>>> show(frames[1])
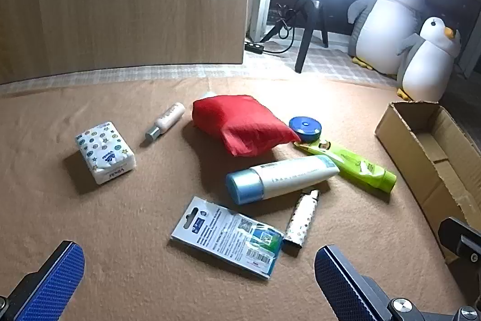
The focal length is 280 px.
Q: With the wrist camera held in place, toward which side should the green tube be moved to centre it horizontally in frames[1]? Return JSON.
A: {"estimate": "left"}
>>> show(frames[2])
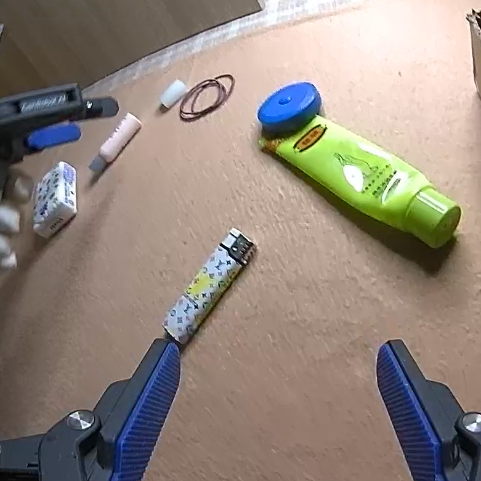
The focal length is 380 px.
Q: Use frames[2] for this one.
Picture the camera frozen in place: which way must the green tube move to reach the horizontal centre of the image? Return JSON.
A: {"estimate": "left"}
